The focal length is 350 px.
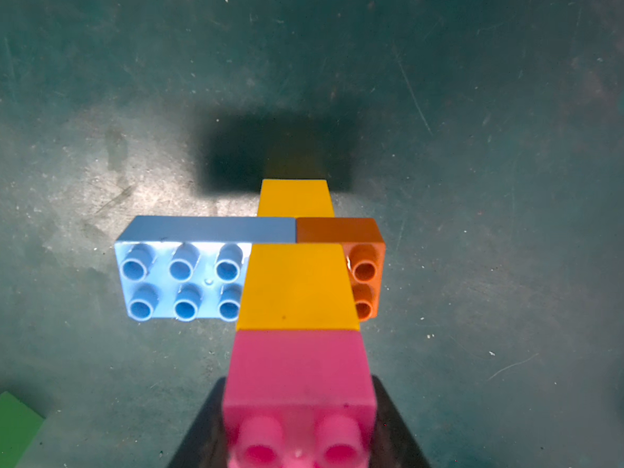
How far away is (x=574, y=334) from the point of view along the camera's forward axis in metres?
0.236

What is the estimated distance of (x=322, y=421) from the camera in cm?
7.5

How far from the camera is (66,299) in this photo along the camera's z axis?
7.79 inches

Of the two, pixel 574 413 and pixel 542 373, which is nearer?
pixel 542 373

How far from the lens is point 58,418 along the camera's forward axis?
0.241 metres

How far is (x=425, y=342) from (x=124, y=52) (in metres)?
0.220

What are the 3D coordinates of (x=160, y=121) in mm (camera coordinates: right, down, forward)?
(-71, -49, 157)

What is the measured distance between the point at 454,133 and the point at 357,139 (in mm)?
46

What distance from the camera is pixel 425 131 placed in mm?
170

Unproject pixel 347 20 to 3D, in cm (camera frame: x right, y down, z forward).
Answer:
(1.5, -8.5, 14.5)

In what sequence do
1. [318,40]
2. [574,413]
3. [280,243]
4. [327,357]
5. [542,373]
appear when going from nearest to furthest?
[327,357] → [280,243] → [318,40] → [542,373] → [574,413]

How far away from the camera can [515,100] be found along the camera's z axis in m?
0.167

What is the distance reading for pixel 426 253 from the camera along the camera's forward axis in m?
0.201

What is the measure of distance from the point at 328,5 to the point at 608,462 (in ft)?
1.195

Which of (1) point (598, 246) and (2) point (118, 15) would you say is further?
(1) point (598, 246)

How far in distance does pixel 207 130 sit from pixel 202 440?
0.125 metres

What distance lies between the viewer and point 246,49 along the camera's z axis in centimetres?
14.7

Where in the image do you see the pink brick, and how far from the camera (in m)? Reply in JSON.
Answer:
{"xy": [297, 381], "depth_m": 0.077}
